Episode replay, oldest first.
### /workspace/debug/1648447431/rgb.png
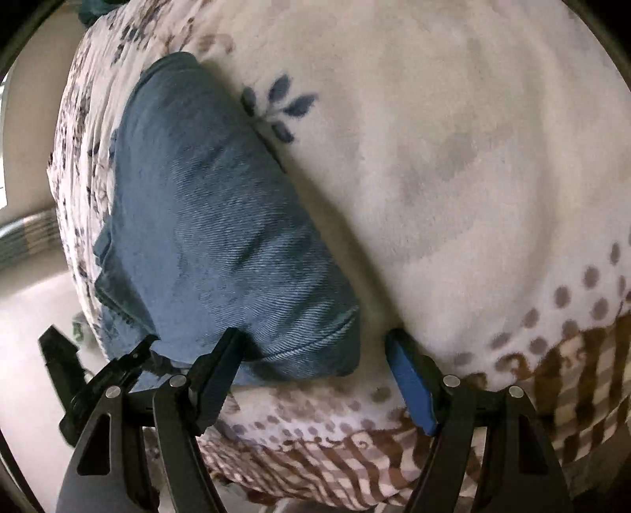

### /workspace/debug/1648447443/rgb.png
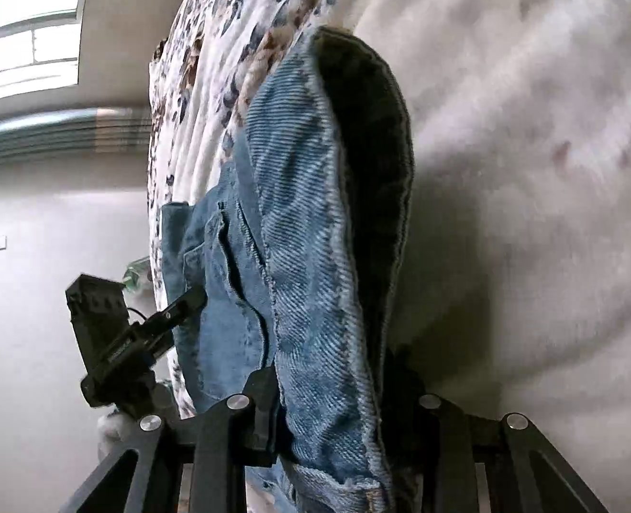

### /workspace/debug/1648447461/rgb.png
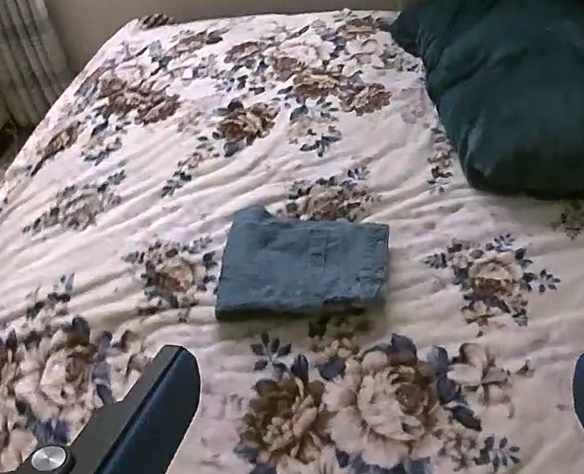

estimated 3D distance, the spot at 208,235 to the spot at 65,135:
68.3 cm
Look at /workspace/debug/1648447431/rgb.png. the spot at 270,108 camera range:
8.8 cm
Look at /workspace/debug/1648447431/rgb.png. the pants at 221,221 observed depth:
8.8 cm
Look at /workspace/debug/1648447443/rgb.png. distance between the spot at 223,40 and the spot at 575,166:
24.5 cm
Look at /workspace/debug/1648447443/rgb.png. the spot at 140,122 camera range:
147.3 cm
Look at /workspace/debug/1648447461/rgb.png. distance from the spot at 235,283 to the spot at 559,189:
65.2 cm
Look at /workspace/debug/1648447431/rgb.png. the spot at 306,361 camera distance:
9.3 cm
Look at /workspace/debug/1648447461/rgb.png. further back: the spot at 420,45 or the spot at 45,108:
the spot at 45,108
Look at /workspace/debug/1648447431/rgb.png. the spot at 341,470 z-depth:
13.9 cm
